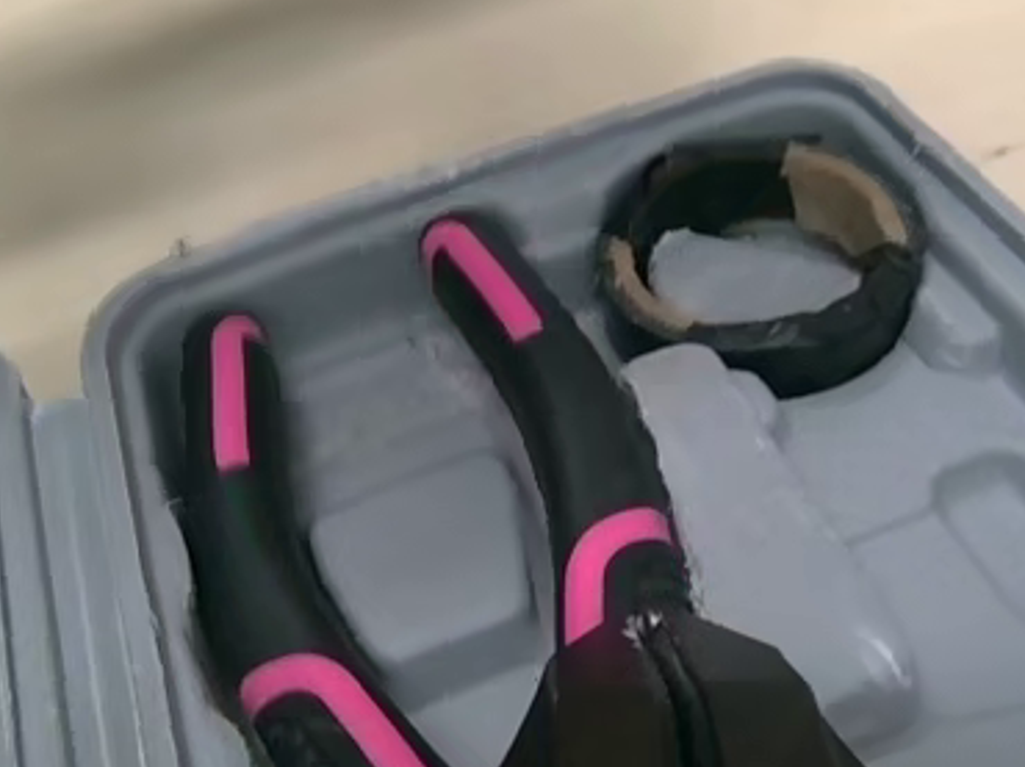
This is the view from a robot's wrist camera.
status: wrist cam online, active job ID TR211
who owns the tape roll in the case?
Can't tell who owns it from a photo.
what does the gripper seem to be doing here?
It seems to be picking up or placing a hand tool in a moulded case.
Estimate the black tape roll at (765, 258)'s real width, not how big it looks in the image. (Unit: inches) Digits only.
1.7
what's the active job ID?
TR211
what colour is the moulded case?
grey
